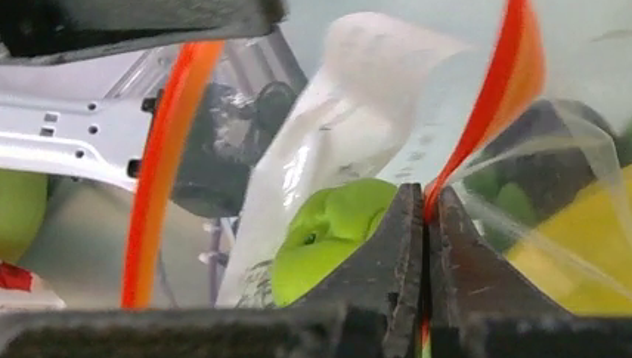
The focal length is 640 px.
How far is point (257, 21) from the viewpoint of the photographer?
17.6cm

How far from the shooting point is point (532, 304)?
0.078 metres

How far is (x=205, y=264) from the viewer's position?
0.626 meters

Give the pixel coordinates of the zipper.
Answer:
(519, 36)

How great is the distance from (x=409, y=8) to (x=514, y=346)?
538 mm

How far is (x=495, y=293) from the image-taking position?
0.082m

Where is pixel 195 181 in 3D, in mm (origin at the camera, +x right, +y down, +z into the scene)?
(-80, 0, 461)

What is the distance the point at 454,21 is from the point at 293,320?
0.500m

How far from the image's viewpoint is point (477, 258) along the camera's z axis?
3.73 inches

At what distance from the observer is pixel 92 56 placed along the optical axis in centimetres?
20.0

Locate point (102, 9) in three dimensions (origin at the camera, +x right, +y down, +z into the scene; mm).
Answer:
(-60, -49, 192)

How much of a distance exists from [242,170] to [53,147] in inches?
4.96

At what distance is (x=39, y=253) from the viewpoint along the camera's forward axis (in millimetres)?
822

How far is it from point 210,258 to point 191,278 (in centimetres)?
3.1

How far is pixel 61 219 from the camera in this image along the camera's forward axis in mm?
813
